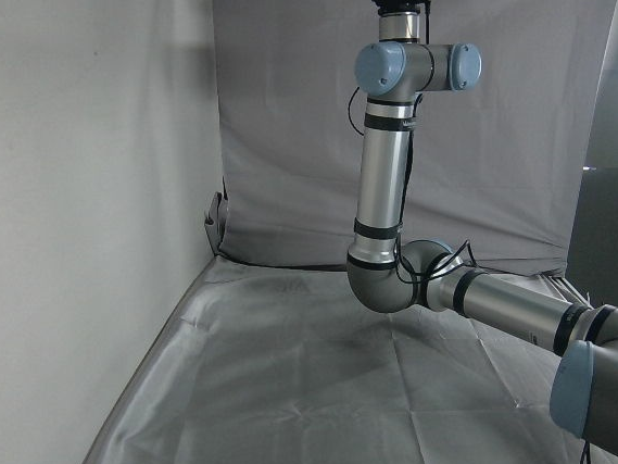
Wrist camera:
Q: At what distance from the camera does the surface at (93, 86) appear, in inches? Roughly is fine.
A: Approximately 27 in
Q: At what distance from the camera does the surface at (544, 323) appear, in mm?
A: Approximately 777 mm
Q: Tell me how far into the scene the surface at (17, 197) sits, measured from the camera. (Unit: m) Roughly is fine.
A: Approximately 0.53 m
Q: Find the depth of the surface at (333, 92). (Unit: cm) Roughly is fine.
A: Approximately 123 cm
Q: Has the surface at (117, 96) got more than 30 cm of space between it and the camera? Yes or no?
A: Yes
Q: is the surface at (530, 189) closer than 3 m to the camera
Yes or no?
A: Yes
